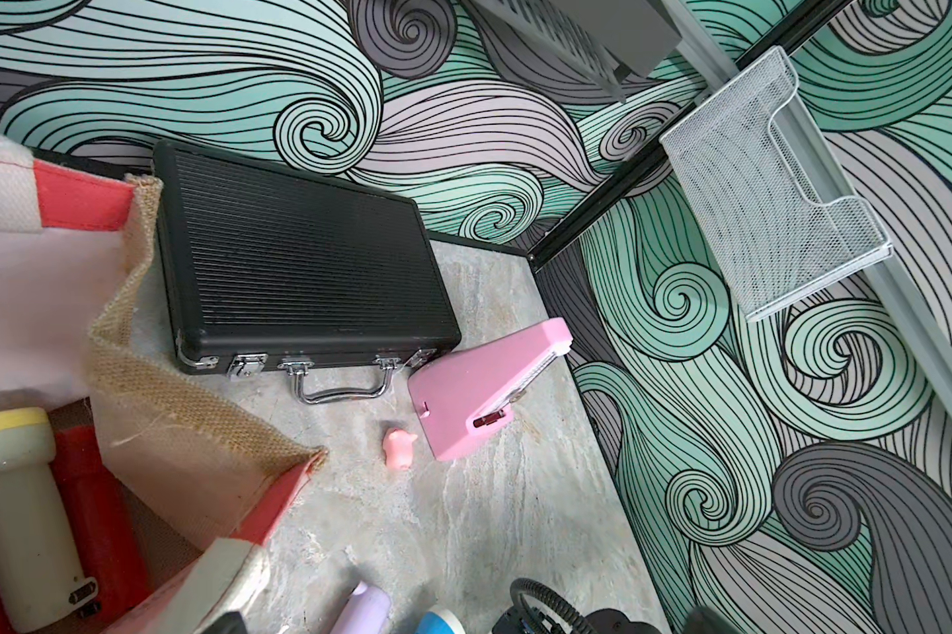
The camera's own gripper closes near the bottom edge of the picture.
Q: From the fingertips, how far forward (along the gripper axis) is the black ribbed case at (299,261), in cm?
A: Estimated 38.9 centimeters.
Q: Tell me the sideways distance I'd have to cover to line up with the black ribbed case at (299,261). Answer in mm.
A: Probably 169 millimeters left.
